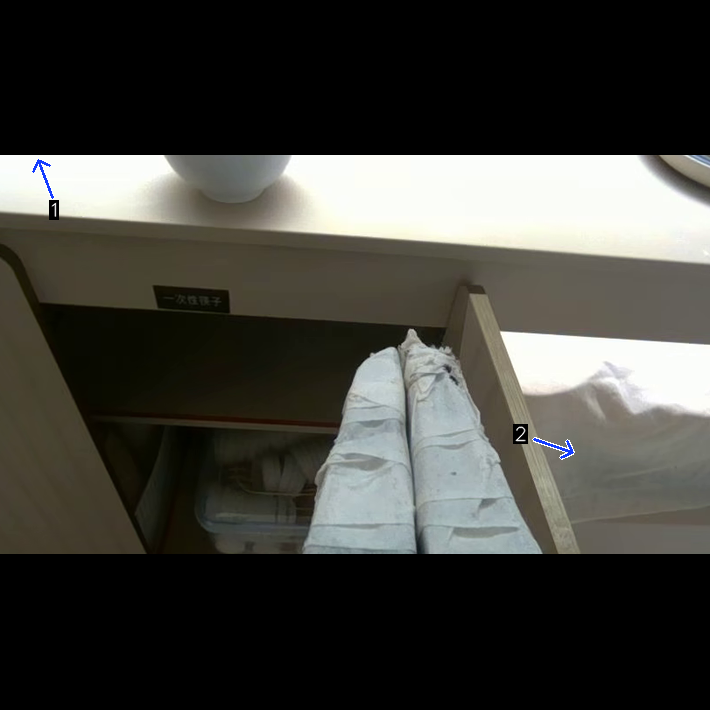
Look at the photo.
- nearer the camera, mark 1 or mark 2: mark 1
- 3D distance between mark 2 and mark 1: 75 cm
